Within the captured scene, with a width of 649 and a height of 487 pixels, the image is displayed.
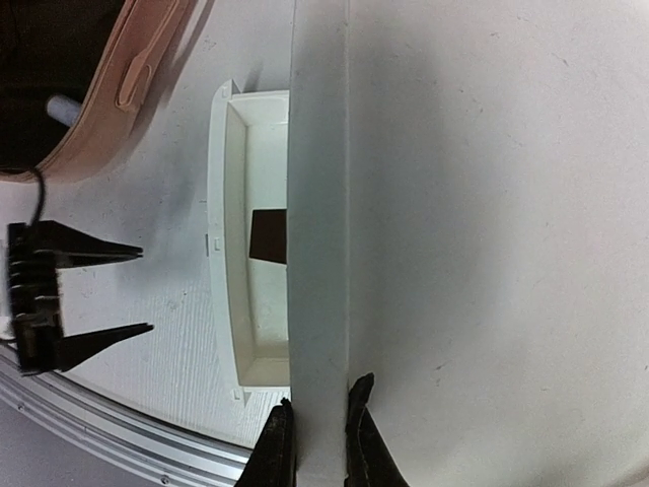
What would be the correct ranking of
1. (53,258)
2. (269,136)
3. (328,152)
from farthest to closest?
1. (269,136)
2. (53,258)
3. (328,152)

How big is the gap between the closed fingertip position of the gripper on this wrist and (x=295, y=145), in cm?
7.6

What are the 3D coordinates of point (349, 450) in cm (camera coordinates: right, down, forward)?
(0.7, 4.6, 6.8)

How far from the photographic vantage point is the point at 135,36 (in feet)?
0.78

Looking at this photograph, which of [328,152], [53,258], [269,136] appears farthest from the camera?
[269,136]

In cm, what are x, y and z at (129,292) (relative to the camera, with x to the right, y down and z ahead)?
(-20.4, 5.2, 33.8)

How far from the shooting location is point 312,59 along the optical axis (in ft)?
0.23

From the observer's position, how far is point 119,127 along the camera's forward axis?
0.27 metres

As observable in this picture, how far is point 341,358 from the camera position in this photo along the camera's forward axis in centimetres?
7.7

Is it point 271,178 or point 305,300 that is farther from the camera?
point 271,178

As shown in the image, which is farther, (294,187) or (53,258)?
(53,258)

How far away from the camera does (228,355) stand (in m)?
0.27

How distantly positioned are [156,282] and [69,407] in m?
0.23

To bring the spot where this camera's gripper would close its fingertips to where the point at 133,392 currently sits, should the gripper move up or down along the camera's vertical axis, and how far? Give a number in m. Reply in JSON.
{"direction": "down", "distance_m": 0.120}

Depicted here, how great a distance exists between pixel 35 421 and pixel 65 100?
0.43m

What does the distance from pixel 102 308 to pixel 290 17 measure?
387mm

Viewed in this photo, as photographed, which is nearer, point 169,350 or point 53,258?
point 53,258

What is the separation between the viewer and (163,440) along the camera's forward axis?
33.2cm

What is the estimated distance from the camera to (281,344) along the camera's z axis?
1.087ft

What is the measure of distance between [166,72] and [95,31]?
12.4 centimetres

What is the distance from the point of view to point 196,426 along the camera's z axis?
1.114 feet

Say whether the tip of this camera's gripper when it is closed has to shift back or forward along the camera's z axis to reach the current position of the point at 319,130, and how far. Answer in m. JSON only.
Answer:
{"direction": "back", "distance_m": 0.021}

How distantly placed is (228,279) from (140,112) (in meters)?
0.22

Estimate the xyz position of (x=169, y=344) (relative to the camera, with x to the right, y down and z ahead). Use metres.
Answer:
(-0.157, 0.106, 0.338)

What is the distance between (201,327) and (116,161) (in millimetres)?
205

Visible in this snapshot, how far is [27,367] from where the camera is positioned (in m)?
0.16

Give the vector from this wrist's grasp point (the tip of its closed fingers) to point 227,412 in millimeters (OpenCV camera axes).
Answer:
(-97, 130, 244)
